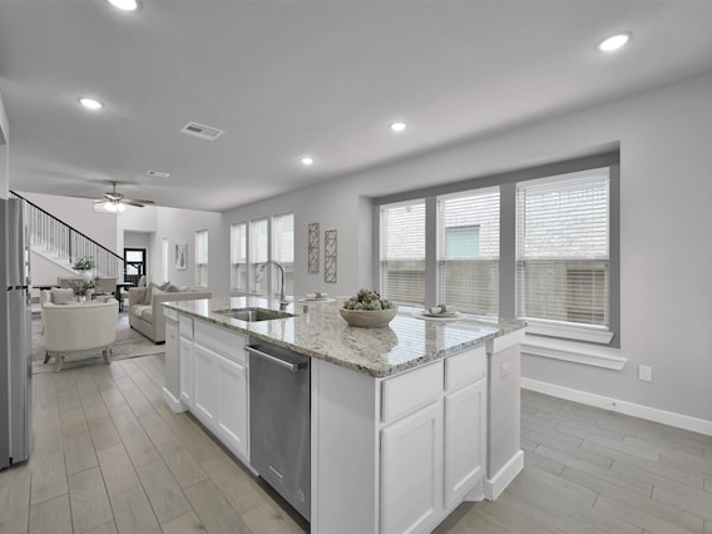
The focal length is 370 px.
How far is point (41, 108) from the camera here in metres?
3.05

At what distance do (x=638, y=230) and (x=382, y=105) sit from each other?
2264mm

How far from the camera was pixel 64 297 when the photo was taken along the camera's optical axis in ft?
19.6

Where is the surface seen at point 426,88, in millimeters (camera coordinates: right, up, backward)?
(532, 1347, -2776)

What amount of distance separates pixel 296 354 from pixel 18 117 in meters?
3.56

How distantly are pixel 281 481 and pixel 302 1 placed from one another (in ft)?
7.92

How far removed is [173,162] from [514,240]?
4.22 metres

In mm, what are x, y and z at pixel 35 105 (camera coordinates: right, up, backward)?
(-2632, 1322, -2998)

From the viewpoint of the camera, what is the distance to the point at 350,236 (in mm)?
5402

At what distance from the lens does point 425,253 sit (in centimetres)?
478

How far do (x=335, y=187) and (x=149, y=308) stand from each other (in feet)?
12.0

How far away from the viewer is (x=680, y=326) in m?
2.73

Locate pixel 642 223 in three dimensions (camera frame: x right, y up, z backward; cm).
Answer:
(224, 34, -289)

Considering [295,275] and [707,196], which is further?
[295,275]

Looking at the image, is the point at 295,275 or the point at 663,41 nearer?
the point at 663,41

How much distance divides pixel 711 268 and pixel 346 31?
2.93 m

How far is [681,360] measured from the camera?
108 inches

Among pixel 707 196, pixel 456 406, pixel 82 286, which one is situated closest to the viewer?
pixel 456 406

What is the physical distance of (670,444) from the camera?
2.51m

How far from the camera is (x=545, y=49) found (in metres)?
2.27

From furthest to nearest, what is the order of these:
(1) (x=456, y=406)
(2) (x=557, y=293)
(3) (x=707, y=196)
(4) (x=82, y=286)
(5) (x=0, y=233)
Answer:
(4) (x=82, y=286)
(2) (x=557, y=293)
(3) (x=707, y=196)
(5) (x=0, y=233)
(1) (x=456, y=406)

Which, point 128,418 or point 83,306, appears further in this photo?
point 83,306

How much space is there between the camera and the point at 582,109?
123 inches
